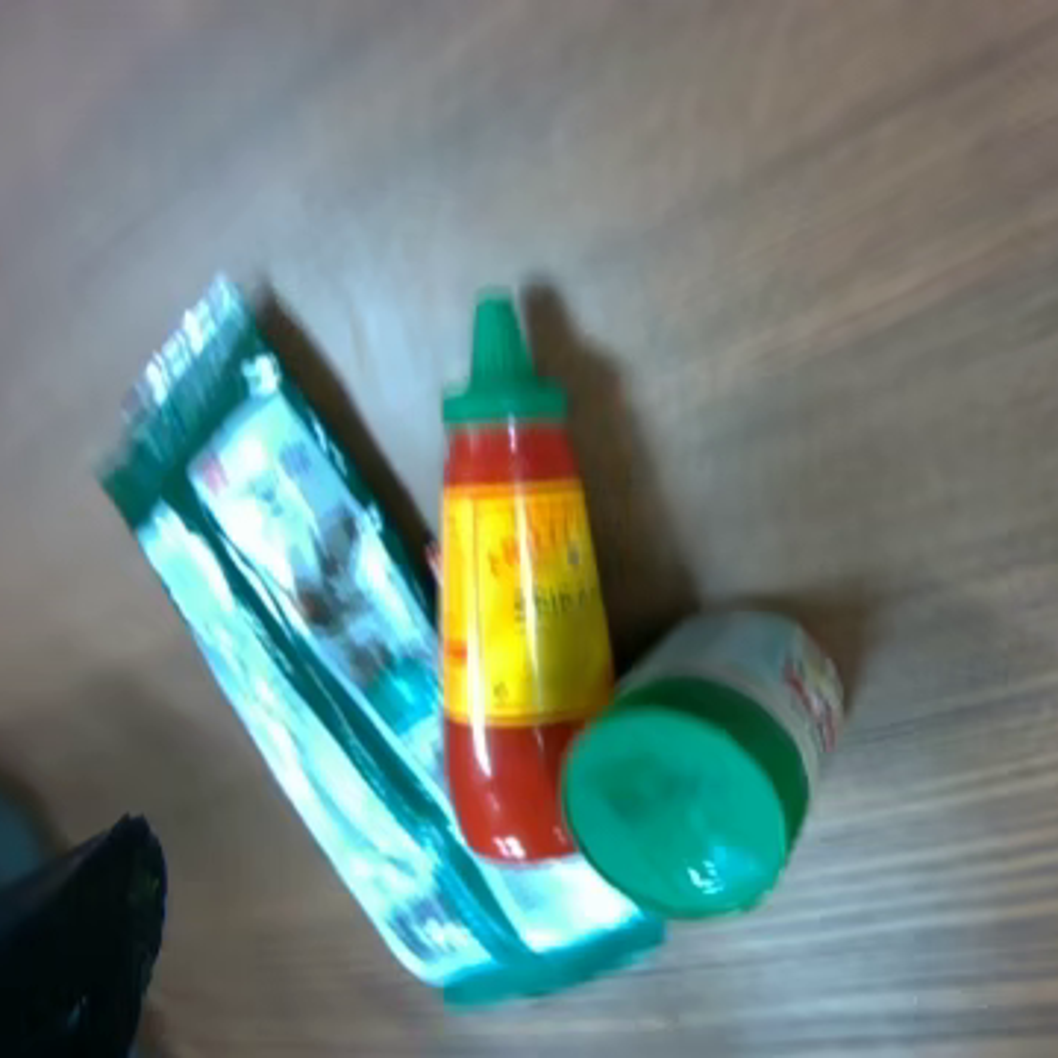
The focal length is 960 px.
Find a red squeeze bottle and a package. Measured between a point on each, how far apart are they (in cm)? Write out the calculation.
Red squeeze bottle: pixel (524, 612), depth ≈ 29.7 cm
Package: pixel (283, 562), depth ≈ 37.3 cm
Gap in the image plane ≈ 10.3 cm
Depth gap = 37.3 - 29.7 = 7.6 cm
Total distance = sqrt(gap in the image plane^2 + depth gap^2) = sqrt(10.3^2 + 7.6^2) = 12.8 cm
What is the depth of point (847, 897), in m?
0.340
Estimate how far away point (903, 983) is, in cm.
34.1
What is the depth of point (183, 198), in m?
0.369
